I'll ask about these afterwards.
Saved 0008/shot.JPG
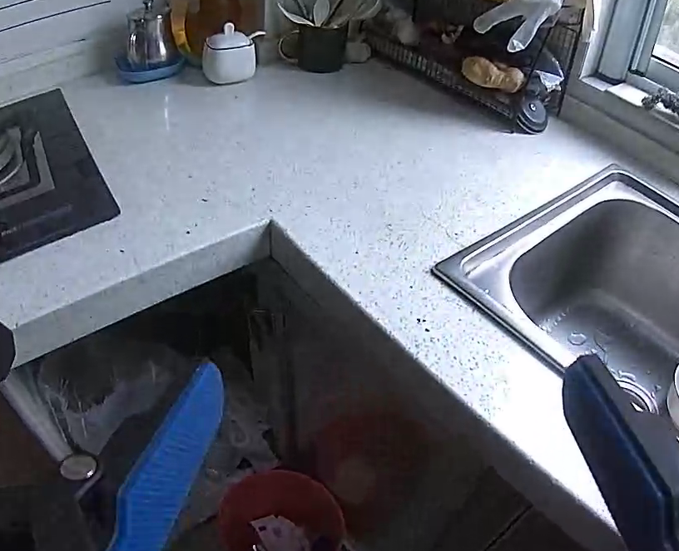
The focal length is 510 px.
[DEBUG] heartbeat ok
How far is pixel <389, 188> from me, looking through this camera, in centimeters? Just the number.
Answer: 59.0
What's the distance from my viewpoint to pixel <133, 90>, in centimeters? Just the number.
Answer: 76.3
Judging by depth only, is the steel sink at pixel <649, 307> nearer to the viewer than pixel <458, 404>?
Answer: No.
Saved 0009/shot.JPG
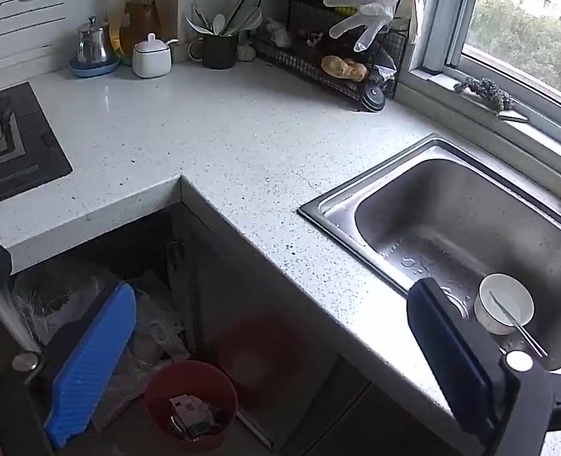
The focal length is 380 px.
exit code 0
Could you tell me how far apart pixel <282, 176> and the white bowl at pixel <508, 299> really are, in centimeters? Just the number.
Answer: 46.9
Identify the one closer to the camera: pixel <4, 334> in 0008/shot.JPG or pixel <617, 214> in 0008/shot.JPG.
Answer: pixel <4, 334> in 0008/shot.JPG
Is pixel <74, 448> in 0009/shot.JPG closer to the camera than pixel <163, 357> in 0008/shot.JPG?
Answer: No.
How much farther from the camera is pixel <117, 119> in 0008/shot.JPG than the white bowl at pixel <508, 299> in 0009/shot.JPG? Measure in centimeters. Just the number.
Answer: 9.3
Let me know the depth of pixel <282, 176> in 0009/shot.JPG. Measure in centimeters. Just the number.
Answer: 55.5
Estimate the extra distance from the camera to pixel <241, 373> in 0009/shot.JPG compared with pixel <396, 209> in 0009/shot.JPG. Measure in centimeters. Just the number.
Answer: 10.1
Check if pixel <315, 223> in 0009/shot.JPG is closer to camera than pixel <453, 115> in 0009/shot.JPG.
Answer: Yes.
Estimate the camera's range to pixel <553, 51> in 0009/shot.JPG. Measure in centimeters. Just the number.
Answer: 59.6
